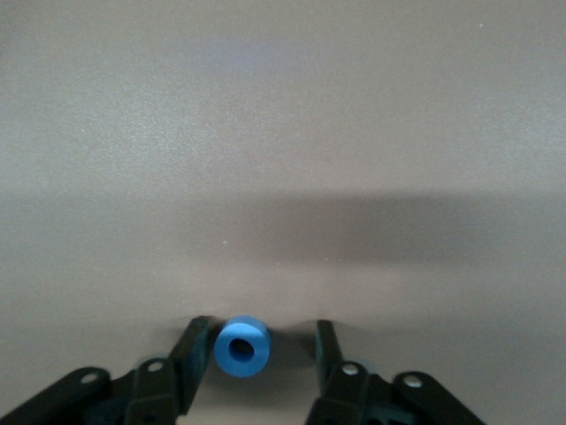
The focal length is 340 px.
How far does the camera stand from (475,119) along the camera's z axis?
0.14 metres

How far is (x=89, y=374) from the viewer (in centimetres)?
10.6

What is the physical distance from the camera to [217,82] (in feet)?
0.48

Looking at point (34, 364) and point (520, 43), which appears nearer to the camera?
point (520, 43)

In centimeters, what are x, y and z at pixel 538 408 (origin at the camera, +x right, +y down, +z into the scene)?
(11.5, 8.8, 15.4)

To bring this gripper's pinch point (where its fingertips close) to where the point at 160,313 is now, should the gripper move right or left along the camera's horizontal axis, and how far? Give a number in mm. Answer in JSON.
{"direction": "left", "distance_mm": 47}

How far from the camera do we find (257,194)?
0.15 metres

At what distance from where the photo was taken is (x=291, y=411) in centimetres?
16.0

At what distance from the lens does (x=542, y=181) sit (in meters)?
0.14

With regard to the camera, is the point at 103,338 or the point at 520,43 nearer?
the point at 520,43

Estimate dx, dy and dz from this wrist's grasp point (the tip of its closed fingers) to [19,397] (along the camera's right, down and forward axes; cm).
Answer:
(-11.8, 3.0, 0.2)

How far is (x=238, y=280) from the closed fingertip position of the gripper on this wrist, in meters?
0.03

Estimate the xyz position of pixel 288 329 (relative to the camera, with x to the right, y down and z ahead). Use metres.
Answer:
(0.002, 0.053, 0.156)

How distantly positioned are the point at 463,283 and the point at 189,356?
119 millimetres

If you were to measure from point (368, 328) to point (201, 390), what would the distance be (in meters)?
0.08

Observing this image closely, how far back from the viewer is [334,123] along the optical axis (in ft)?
0.48

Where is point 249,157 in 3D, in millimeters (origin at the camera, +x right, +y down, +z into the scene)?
(-15, -25, 149)

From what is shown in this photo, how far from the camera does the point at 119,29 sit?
0.481 feet

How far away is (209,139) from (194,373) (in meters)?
0.10

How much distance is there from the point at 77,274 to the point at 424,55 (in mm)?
182

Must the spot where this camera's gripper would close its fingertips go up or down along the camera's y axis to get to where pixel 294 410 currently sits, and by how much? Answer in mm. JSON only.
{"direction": "down", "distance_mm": 33}

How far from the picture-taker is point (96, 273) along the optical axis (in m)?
0.16

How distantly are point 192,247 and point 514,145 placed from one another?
146 millimetres

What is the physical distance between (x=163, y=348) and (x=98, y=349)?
0.03 meters
